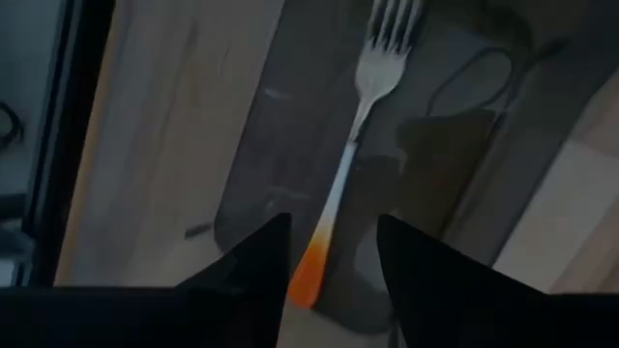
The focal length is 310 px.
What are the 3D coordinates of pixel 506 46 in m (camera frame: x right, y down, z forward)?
(0.085, -0.057, 0.135)

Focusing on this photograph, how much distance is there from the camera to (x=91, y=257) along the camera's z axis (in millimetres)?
236

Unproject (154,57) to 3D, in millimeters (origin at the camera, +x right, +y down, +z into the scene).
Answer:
(-99, -75, 196)

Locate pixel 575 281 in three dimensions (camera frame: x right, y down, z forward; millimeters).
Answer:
(118, 47, 138)

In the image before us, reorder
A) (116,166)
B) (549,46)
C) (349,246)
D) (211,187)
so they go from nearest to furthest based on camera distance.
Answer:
(549,46)
(349,246)
(211,187)
(116,166)

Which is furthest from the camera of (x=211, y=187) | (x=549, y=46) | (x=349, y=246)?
(x=211, y=187)

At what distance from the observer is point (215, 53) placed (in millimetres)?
182

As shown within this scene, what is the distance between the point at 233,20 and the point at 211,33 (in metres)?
0.016

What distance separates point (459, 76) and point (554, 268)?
97mm

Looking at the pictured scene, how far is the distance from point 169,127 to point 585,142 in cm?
21.7

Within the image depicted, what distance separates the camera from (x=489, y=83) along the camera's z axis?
138mm

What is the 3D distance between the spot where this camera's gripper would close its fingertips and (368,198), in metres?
0.057

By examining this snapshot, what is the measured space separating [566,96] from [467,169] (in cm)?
4.9

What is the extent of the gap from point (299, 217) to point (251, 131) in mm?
55

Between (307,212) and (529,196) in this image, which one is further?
(307,212)

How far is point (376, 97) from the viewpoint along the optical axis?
0.154 metres

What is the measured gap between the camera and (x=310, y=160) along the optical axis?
6.67 inches

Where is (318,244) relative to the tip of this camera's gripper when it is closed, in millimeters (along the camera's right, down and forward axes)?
(-6, 18, 63)

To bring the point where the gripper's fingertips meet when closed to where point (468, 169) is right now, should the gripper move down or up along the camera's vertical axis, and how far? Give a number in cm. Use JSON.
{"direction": "up", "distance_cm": 2.2}

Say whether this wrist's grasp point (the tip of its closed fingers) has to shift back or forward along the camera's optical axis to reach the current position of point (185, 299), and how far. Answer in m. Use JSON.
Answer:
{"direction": "back", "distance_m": 0.075}

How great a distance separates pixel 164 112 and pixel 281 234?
0.495 feet

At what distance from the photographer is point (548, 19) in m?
0.129

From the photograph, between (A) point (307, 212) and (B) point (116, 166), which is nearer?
(A) point (307, 212)

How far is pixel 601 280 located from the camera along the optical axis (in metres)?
0.135

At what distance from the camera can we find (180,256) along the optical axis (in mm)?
207

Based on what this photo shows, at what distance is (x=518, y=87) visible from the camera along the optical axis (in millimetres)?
135
